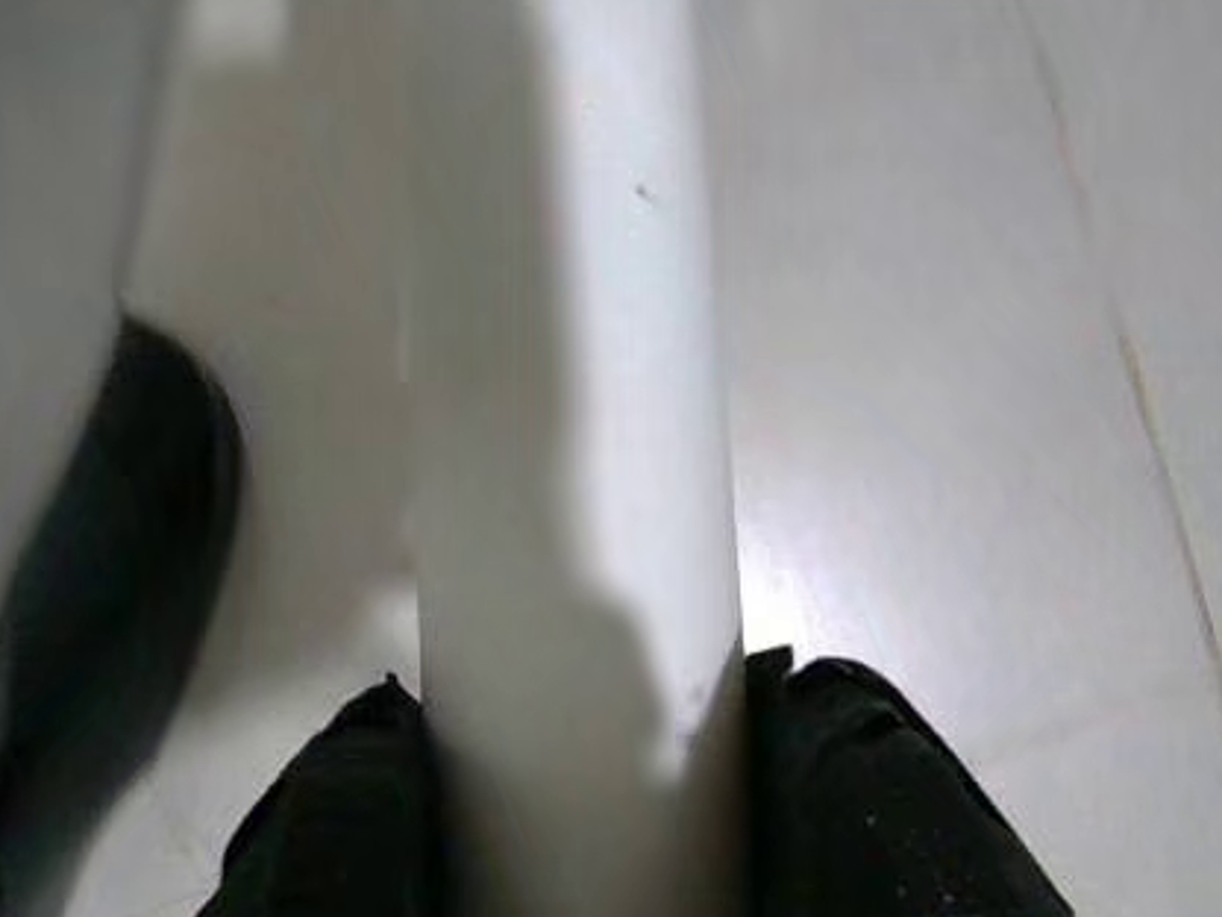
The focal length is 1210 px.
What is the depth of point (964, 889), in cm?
6.8
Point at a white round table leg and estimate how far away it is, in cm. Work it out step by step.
Position in the image: (565, 442)
Endpoints: (413, 456), (727, 437)
Size in the image = sqrt((727 - 413)**2 + (456 - 437)**2) = 315 px
Actual size ~ 2.4 cm
Depth = focal length * actual size / size in the image = 1210 * 2.4 / 315 = 9.2 cm
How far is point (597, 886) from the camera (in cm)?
8.5
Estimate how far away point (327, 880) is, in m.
0.073
